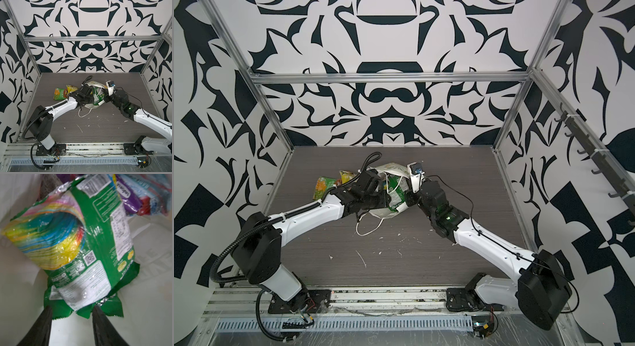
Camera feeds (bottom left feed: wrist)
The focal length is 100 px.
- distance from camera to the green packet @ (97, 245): 10 cm
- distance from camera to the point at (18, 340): 16 cm
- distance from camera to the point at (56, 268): 9 cm
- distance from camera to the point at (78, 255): 10 cm
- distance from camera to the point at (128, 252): 14 cm
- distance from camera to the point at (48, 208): 8 cm
